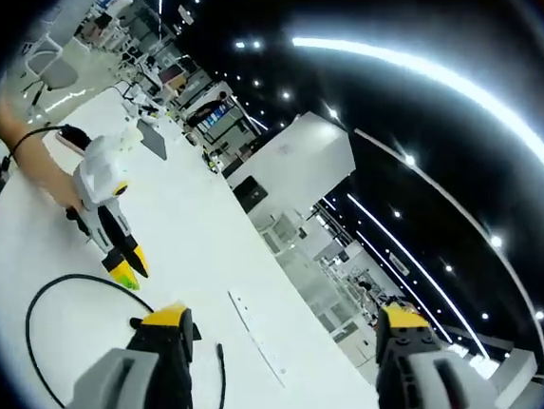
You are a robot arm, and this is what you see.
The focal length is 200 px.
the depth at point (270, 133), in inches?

153.7 in

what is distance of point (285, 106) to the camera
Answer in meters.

4.688 m

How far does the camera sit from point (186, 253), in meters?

0.471 m

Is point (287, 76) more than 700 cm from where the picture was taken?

no

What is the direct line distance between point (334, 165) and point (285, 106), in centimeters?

226.0 cm

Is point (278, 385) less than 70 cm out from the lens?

yes

